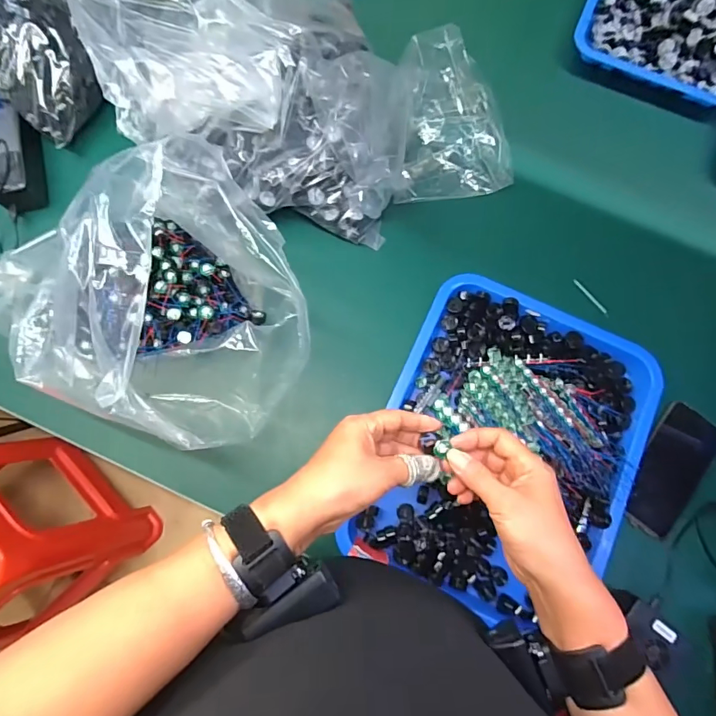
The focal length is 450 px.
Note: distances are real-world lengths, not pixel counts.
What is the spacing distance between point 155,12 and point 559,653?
73.4 cm

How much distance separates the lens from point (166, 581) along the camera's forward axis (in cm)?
27.6

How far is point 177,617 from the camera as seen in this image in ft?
0.892

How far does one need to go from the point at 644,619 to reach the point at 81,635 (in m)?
0.548

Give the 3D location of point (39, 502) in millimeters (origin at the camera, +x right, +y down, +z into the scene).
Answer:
(-898, 408, 1280)

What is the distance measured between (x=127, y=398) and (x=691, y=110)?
86.0cm

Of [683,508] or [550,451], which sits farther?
[683,508]

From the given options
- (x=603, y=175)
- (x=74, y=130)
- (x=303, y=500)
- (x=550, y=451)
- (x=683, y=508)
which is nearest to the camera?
(x=303, y=500)

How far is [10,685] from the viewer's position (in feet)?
0.754

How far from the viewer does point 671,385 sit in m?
0.640

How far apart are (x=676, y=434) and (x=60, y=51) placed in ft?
3.063

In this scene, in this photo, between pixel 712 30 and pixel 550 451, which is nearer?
pixel 550 451

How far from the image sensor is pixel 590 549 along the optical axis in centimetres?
53.1

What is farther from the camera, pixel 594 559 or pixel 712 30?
pixel 712 30

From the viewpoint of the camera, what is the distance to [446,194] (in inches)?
25.34

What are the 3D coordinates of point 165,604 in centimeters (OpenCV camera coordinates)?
(-11.5, 14.7, 27.1)

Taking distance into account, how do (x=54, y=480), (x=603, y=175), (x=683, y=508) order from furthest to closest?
(x=54, y=480), (x=603, y=175), (x=683, y=508)

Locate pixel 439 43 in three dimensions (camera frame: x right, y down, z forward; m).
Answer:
(0.109, -0.420, 0.606)

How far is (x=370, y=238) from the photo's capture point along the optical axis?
620mm

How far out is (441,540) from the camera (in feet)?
1.761

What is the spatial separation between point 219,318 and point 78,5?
0.350 metres

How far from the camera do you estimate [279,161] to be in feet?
1.783

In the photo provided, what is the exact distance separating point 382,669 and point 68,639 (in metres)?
0.174
